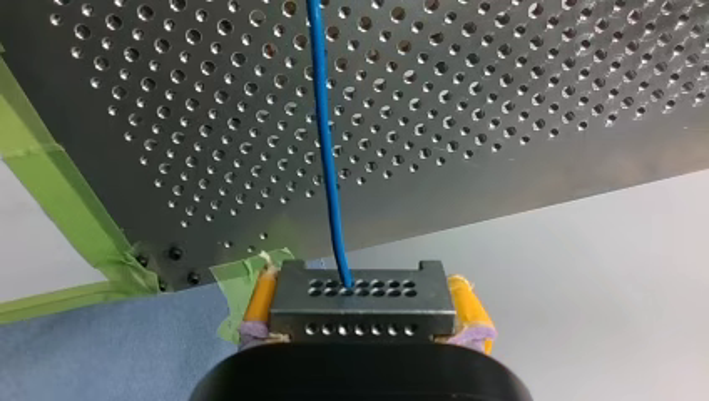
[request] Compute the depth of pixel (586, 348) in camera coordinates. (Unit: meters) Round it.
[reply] 0.55 meters
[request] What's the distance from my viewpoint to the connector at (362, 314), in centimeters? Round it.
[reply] 11 centimeters
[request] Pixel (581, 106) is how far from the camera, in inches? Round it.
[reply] 14 inches
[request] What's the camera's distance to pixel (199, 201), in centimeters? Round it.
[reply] 38 centimeters
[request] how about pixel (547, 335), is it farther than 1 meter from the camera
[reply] no
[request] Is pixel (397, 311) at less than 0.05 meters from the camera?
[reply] no
